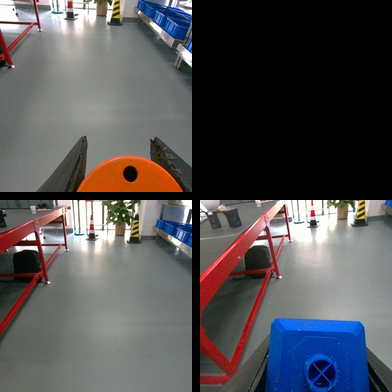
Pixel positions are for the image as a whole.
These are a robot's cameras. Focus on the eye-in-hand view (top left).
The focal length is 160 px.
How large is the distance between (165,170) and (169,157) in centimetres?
1.1

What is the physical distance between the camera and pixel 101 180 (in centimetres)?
6.3

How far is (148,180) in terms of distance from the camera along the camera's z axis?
0.201ft

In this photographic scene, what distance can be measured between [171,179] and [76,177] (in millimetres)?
39

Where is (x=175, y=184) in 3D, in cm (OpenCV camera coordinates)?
(3.1, 3.5, 6.1)

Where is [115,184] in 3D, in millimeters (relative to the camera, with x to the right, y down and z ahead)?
(8, 35, 61)

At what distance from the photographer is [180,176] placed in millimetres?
64

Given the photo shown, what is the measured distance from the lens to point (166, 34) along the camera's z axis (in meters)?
2.135

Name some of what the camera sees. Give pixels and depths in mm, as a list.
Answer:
- orange cap (128, 176): 64 mm

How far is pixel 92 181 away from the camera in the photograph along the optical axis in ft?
0.208

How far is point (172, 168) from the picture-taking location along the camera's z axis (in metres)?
0.069

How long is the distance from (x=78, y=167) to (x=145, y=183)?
29mm

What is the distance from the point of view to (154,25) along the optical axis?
2.485m

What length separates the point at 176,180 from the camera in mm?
65
